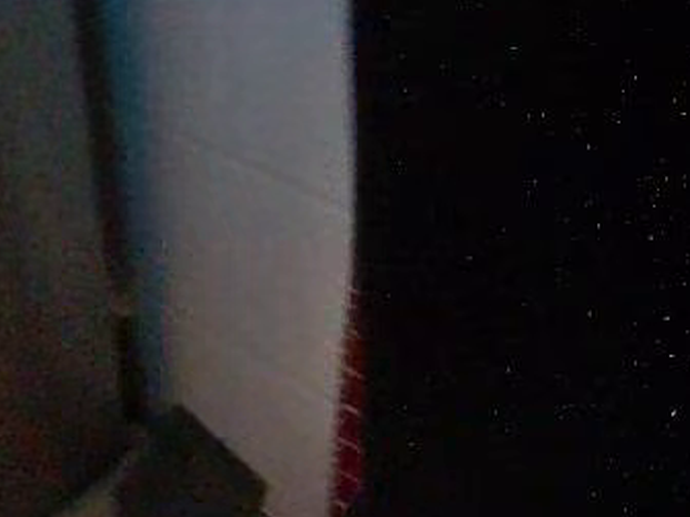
Under 600 millimetres from the camera, the surface at (165, 497)? Answer: nope
Estimate how far from the lens the surface at (7, 325) is. Measure in millimeters. Leave out the unit. Answer: 839
Compared to the surface at (440, 442), how much farther from the lens is the surface at (165, 263), in millimeters? Leave out the unit. Answer: 952
depth of the surface at (438, 60)
Measure in millimeters. Leave out the unit. Answer: 58
Estimate how far the surface at (7, 325) lies from the surface at (189, 294) in the physical scene. Measure in millimeters. Leave out the unit. Answer: 216
